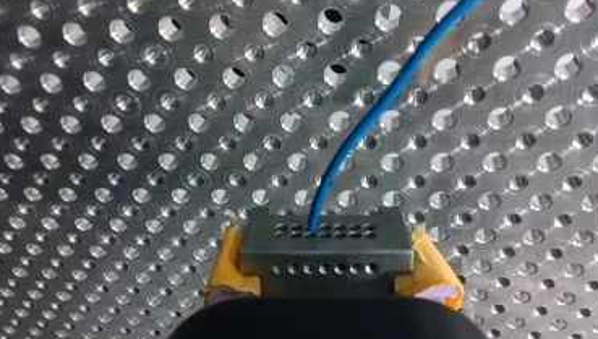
Input: please estimate depth for the perforated table located at 93,169
Measure in centimeters. A rough figure will do.
Output: 23
Input: Which is the far one, the spot at pixel 556,291 or the spot at pixel 415,253?
Output: spot at pixel 556,291
Input: What's the distance to the spot at pixel 472,59 from the camera position? Measure in centimeters. A rough figure will do.
Output: 17
Input: What's the z-distance of the spot at pixel 537,297 from the camera? Measure in centimeters. A rough figure will do.
Output: 23
Input: How far off is the spot at pixel 391,42 from whoever took this picture? Measure in centimeters. A rough figure will do.
Output: 17
Input: Not the pixel distance, the real one: how far is the perforated table located at 93,169 from the spot at pixel 415,253? Measure in centimeters. A rough figure will do.
Output: 17
